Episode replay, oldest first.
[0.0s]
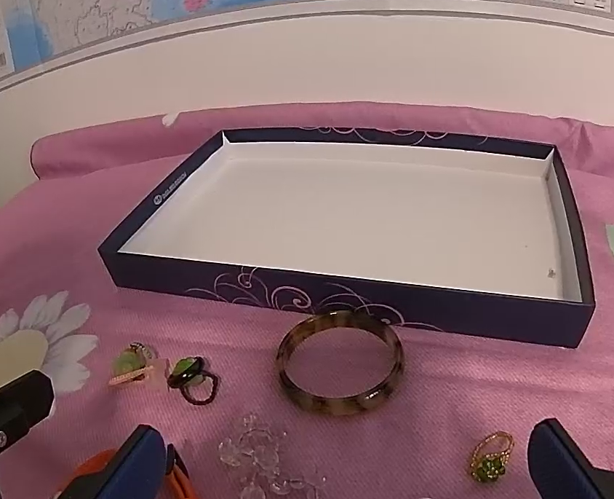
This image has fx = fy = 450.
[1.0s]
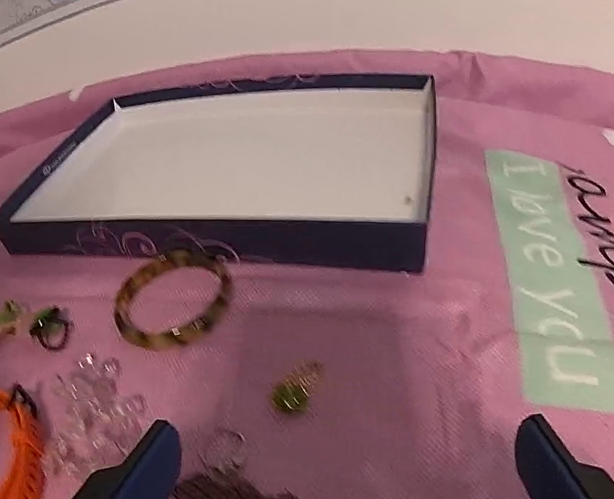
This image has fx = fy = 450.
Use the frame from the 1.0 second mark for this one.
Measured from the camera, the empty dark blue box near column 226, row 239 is 8.8 inches away.
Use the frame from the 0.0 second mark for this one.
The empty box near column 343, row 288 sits 8.8 inches from the camera.
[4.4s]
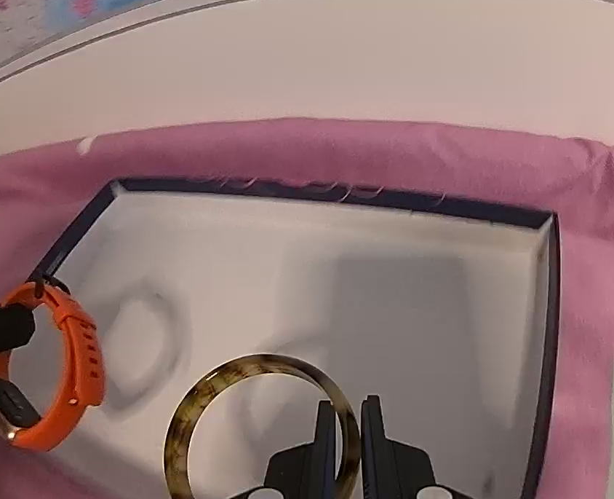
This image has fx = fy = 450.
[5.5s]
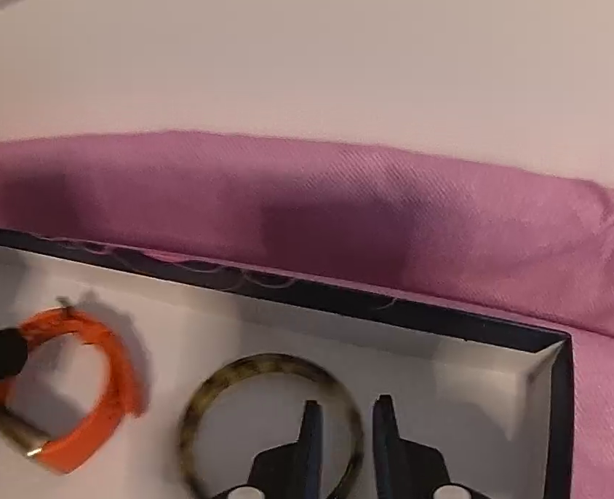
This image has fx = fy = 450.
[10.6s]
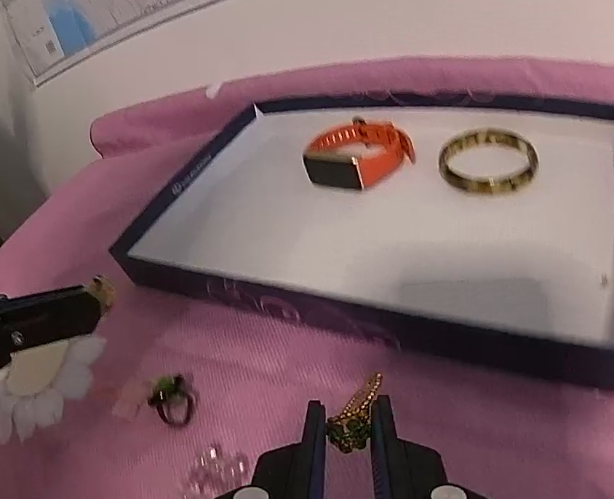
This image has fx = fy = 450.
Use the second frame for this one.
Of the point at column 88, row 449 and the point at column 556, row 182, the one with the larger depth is the point at column 556, row 182.
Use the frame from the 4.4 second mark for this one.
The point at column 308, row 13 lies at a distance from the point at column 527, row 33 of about 5.3 inches.
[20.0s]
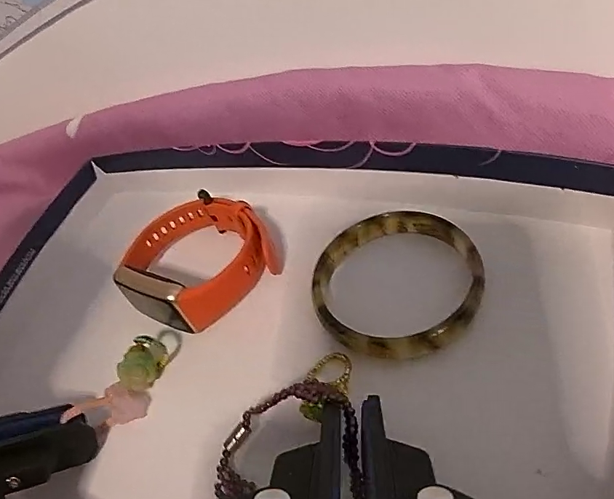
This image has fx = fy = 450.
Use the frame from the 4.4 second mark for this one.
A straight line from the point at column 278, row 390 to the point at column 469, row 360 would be 3.4 inches long.
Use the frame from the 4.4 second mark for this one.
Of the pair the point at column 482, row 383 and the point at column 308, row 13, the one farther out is the point at column 308, row 13.
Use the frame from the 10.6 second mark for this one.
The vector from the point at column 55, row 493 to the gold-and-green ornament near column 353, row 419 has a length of 6.8 inches.
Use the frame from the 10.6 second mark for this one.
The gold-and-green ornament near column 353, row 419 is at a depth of 4.7 inches.
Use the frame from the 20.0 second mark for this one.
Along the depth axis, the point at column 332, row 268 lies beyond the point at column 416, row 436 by 1.9 inches.
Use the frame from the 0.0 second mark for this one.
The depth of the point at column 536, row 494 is 5.4 inches.
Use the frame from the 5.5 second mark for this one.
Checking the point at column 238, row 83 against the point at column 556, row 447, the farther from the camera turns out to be the point at column 238, row 83.
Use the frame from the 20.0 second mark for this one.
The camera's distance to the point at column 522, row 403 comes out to 4.6 inches.
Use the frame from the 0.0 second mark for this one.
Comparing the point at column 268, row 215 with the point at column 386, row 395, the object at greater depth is the point at column 268, row 215.
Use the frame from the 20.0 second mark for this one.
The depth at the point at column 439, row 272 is 6.2 inches.
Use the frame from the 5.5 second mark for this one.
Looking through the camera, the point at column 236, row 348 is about 6.3 inches away.
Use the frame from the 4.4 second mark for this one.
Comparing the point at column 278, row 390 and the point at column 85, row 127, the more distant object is the point at column 85, row 127.
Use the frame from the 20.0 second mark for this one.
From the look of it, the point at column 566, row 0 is 6.3 inches from the camera.
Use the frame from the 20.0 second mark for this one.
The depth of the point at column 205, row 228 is 8.6 inches.
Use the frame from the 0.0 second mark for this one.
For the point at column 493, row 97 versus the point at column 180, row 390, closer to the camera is the point at column 180, row 390.
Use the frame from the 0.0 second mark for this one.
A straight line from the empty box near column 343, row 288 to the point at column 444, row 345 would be 2.3 inches long.
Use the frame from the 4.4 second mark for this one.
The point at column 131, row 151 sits 14.7 inches from the camera.
